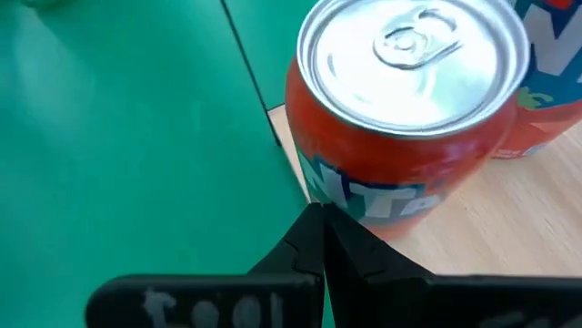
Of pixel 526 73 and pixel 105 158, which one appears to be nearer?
pixel 526 73

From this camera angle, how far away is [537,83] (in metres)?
0.117

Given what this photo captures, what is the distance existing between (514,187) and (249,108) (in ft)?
0.695

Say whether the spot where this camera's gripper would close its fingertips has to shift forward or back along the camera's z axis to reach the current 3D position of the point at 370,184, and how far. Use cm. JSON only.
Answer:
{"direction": "back", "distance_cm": 2.4}

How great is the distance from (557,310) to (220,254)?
0.217 metres

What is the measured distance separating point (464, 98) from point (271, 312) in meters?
0.068

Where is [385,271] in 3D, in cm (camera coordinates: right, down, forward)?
(1.9, 2.2, 6.0)

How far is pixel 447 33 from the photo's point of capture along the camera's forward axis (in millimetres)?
79

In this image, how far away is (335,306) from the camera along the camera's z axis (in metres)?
0.084

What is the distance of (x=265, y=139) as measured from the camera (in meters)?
0.262

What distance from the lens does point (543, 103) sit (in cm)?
12.3

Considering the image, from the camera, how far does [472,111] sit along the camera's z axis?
7.1 centimetres

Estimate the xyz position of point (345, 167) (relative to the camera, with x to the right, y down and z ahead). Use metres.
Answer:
(0.015, 0.000, 0.085)

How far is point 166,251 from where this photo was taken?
233 mm

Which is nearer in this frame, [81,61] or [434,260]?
[434,260]

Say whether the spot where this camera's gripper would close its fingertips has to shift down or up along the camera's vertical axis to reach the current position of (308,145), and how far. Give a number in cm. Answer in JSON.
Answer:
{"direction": "up", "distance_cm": 2.5}

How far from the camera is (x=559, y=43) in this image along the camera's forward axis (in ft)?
0.335

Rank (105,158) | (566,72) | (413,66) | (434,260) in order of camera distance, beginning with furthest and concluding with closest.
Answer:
1. (105,158)
2. (434,260)
3. (566,72)
4. (413,66)

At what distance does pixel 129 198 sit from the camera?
256 mm

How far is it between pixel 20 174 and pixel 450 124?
36.9cm

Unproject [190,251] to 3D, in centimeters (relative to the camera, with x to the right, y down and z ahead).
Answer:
(-8.1, 6.7, 23.0)

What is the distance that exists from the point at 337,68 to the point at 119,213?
0.804 feet

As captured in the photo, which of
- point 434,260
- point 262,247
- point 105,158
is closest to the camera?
point 434,260

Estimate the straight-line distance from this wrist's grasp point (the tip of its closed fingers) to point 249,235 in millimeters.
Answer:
133

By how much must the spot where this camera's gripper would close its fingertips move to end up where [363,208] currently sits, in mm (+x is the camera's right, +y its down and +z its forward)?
(13, -4, -10)

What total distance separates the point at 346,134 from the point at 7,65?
0.460m
